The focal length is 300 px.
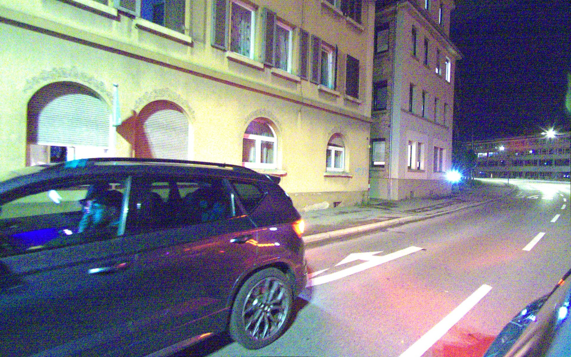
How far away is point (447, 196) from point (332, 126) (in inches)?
427

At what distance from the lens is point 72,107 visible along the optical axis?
5.91 metres

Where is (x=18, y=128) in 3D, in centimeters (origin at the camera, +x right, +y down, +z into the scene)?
(-463, -80, 521)

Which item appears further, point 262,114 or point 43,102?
point 262,114

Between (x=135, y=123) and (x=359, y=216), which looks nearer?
(x=135, y=123)

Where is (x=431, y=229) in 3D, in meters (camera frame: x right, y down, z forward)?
(4.15, 1.45, 8.16)

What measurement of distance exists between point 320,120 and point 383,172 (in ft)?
22.9

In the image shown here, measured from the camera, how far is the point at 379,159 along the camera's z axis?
1676 centimetres

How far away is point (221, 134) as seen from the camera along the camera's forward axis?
8113mm

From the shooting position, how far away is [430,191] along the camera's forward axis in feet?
61.4

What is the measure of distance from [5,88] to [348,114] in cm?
1048

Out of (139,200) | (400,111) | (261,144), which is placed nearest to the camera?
(139,200)

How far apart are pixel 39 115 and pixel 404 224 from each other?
364 inches

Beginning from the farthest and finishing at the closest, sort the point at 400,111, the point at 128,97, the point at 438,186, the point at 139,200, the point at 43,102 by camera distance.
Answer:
the point at 438,186, the point at 400,111, the point at 128,97, the point at 43,102, the point at 139,200

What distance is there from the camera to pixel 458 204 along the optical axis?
14135 millimetres

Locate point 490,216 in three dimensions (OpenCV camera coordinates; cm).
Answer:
(767, 147, 1083)

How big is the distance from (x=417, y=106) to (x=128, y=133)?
15754mm

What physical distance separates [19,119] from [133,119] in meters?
1.89

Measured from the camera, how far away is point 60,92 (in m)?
5.79

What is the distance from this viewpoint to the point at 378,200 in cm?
1539

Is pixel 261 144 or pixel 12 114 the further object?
pixel 261 144

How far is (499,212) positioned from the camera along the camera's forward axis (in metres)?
12.1

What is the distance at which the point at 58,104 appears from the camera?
575 centimetres
